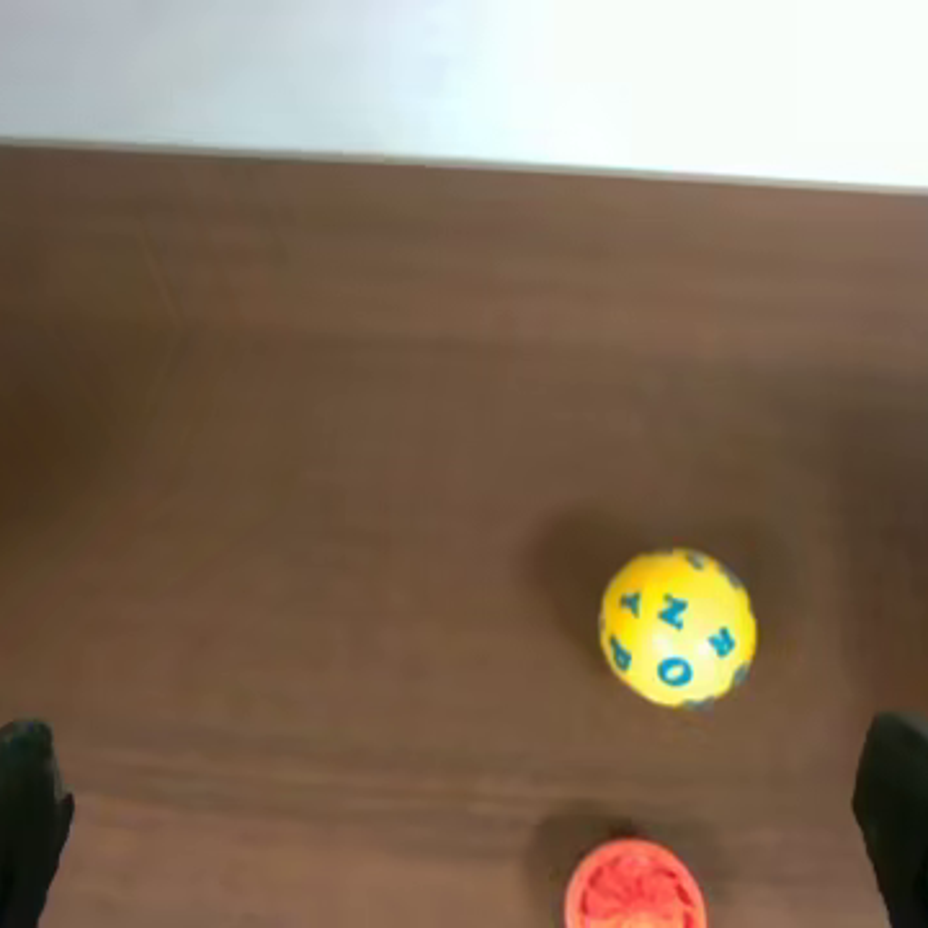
Compared with the yellow ball, is the small orange toy down or up in the picture?
Options: up | down
down
Is the small orange toy farther left than the robot hand?
Options: Yes | No
No
Would you say the yellow ball sits to the left of the claw?
Options: Yes | No
No
Would the gripper's fingertips stop short of the small orange toy on a forward move of 300 mm?
Options: Yes | No
No
